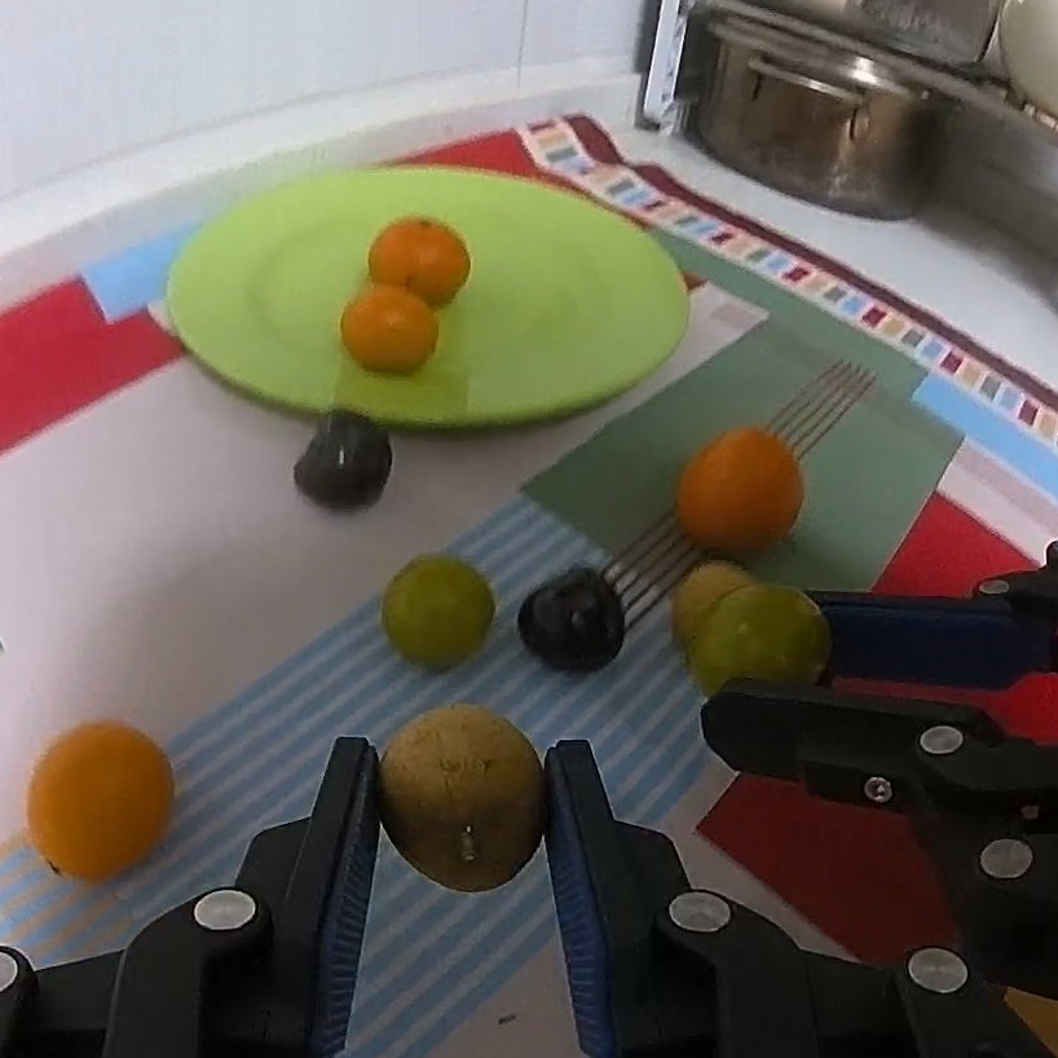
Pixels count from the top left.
Q1. Give me the width of the tan-yellow fruit at column 464, row 812, please.
A1. 2.4cm.

Q2. how far away is the green plate at column 574, row 344 from the tan-yellow fruit at column 464, row 812
A2. 22.9cm.

Q3. between the green plate at column 574, row 344 and the tan-yellow fruit at column 464, row 812 which is further from camera
A3. The green plate.

Q4. From the camera's point of view, which is nearer: the metal rack at column 924, row 73 or the green fruit at column 439, row 609?
A4. The green fruit.

